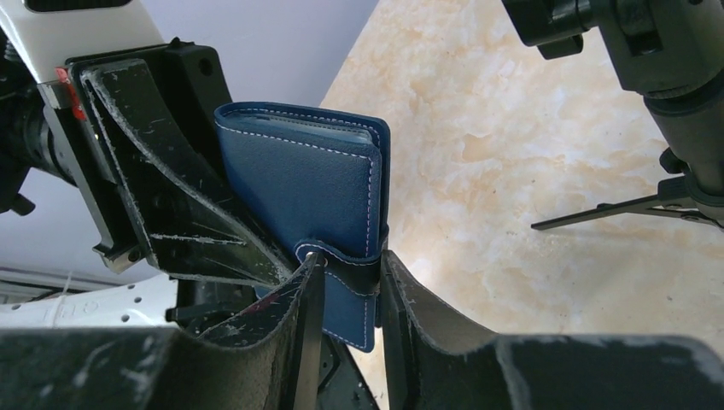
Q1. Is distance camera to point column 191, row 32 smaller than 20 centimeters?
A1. No.

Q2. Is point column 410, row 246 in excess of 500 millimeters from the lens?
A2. No.

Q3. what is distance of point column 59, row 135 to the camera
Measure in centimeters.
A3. About 15.0 centimeters.

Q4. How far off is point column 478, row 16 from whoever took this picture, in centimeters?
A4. About 39.0 centimeters.

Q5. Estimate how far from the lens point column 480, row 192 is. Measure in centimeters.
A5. About 32.6 centimeters.

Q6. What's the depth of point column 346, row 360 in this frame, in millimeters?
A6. About 390 millimeters.

